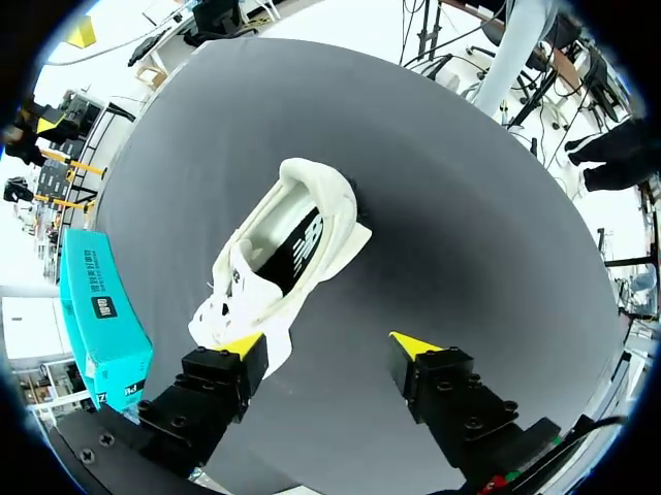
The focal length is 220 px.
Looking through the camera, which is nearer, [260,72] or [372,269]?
[372,269]

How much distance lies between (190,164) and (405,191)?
0.350 m

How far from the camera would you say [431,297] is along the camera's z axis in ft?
0.718

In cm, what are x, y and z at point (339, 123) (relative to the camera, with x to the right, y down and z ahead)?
(1.4, -17.4, 25.6)

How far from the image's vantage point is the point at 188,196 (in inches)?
11.74

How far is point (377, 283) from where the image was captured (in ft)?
0.762

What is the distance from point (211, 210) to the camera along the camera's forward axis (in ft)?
0.932

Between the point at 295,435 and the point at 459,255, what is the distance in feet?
1.086

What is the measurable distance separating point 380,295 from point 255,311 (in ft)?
0.445

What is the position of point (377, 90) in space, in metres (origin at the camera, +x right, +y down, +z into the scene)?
(0.071, -0.239, 0.249)

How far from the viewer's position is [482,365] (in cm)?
19.6

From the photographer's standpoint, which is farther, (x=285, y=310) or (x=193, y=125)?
(x=193, y=125)

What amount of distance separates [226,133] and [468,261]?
1.304 ft

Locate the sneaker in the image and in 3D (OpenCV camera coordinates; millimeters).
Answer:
(280, 254), at (-49, 1, 216)

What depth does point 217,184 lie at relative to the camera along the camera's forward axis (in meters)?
0.286

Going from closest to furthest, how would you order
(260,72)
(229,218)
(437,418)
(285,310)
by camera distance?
(437,418)
(285,310)
(229,218)
(260,72)

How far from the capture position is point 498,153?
21.0cm

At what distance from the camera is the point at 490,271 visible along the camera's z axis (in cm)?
20.6
